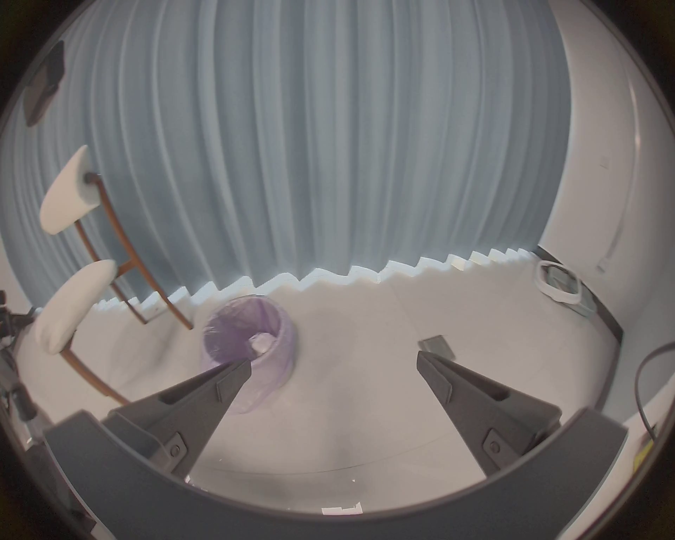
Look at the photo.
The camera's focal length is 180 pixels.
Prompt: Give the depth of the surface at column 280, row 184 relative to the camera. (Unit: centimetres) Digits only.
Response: 61.6

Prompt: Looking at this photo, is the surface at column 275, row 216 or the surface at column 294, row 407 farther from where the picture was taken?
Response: surface at column 275, row 216

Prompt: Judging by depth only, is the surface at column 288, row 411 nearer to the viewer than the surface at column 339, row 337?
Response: yes

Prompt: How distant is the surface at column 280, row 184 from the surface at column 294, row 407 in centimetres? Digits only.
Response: 75.1

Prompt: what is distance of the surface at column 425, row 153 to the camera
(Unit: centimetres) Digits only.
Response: 62.8

